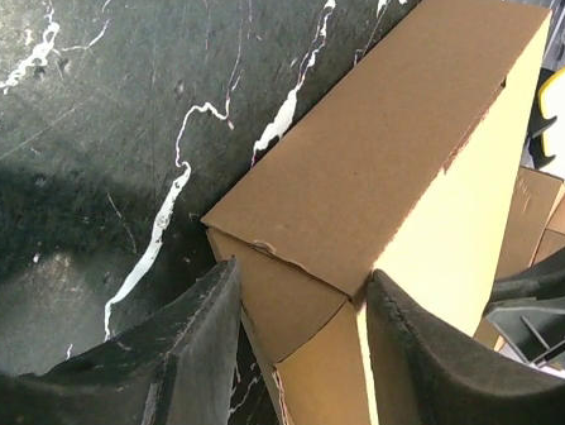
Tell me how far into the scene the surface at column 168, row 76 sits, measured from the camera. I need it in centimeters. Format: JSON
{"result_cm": 14.0}
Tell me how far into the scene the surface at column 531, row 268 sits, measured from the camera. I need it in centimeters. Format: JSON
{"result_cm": 44.2}
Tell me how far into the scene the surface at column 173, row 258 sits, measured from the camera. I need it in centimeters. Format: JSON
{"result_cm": 16.9}
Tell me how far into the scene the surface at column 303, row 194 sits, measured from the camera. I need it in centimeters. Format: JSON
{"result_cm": 16.8}
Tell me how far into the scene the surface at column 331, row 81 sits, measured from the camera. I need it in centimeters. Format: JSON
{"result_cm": 20.8}
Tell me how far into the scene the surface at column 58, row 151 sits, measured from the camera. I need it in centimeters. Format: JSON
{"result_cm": 12.2}
